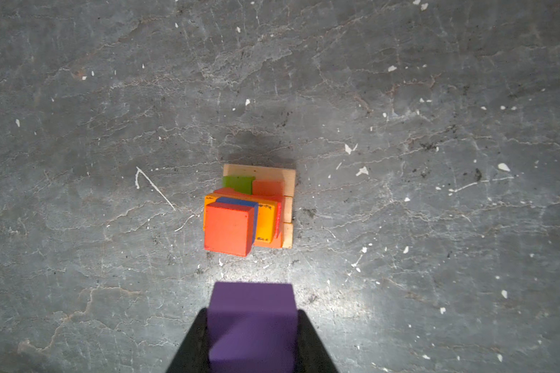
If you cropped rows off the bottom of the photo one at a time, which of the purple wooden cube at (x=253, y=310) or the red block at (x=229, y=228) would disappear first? the purple wooden cube
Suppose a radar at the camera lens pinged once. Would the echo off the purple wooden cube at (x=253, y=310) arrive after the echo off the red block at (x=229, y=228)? no
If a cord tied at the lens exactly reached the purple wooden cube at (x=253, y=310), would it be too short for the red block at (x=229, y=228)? yes
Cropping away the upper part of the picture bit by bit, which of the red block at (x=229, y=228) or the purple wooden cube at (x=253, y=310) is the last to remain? the purple wooden cube
